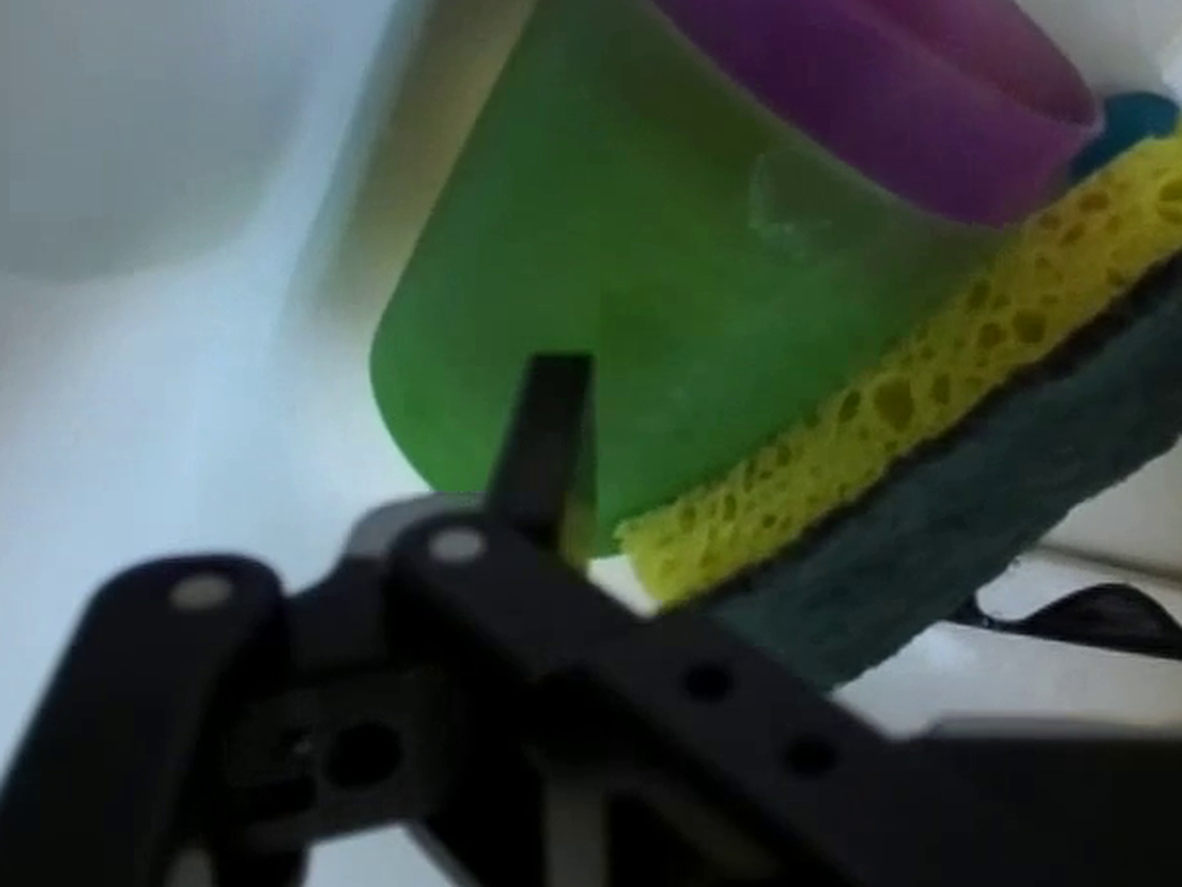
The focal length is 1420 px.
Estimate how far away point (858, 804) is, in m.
0.080
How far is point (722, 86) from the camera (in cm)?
17.3
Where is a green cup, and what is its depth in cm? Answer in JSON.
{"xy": [655, 235], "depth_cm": 18.3}
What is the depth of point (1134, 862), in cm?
8.4
